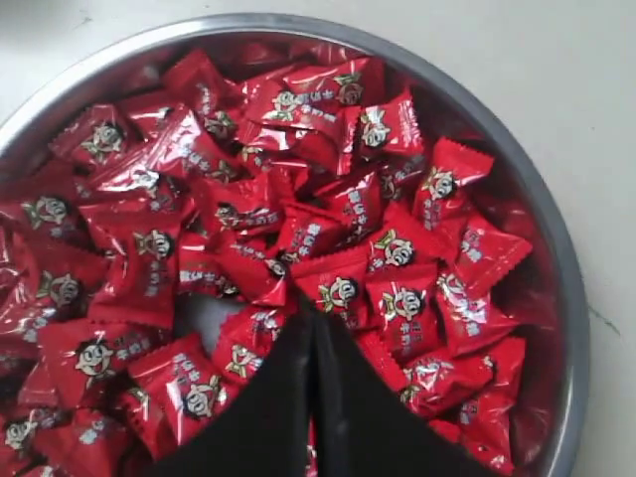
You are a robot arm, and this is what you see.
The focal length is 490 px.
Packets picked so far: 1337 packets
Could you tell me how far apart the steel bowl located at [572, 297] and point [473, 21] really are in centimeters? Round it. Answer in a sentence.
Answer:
The estimated distance from point [473, 21] to the steel bowl located at [572, 297] is 14 centimeters.
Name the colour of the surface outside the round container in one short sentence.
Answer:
The surface is an off-white or pale grey colour.
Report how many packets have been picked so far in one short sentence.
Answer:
So far, 1337 packets have been picked.
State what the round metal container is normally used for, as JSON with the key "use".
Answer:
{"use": "holding food or other small items"}
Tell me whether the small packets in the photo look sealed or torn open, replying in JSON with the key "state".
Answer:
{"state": "sealed"}
